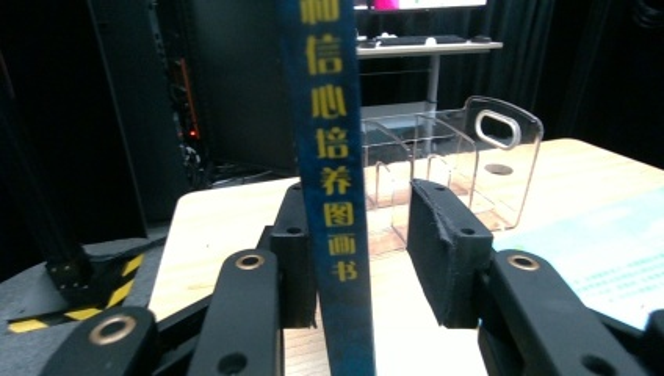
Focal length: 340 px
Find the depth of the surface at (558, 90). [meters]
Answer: 1.453 m
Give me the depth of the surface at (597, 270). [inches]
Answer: 12.4 in
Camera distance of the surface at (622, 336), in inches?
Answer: 2.4 in
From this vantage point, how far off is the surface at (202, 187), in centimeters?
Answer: 180.8 cm
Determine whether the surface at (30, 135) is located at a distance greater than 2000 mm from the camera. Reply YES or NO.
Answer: NO
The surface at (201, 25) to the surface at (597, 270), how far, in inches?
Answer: 75.4 in
